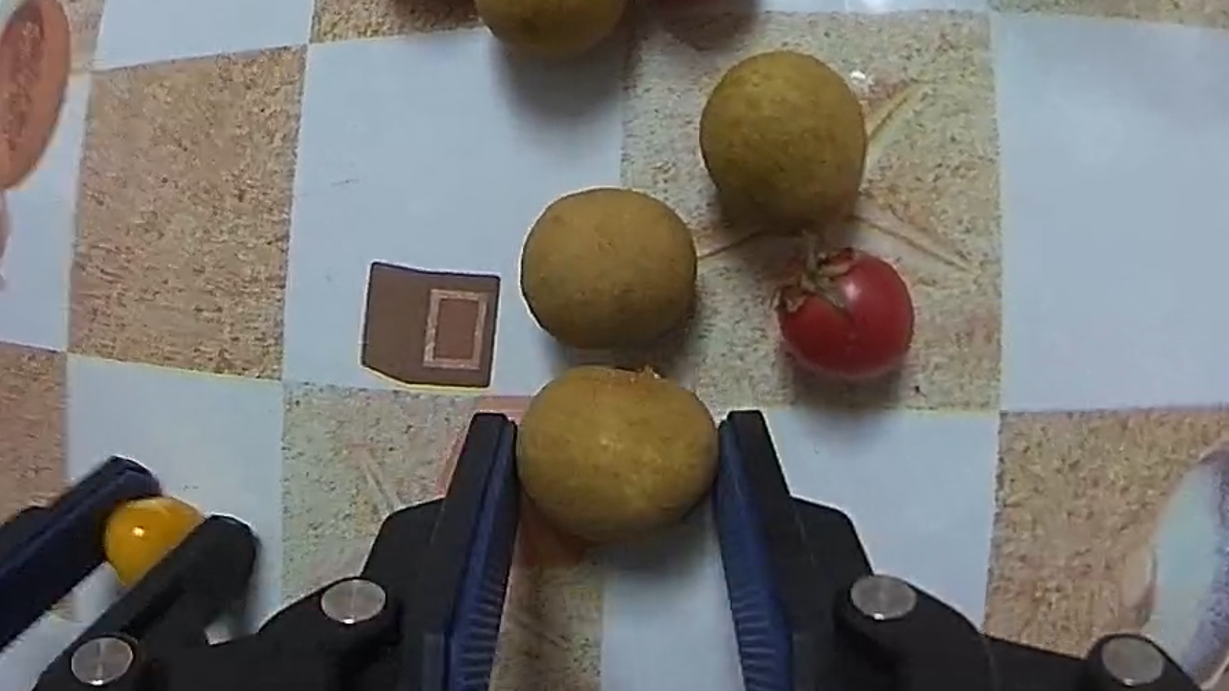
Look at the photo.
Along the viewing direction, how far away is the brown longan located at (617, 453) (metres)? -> 0.106
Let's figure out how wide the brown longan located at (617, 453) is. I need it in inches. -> 1.0
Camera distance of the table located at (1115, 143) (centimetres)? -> 12.1
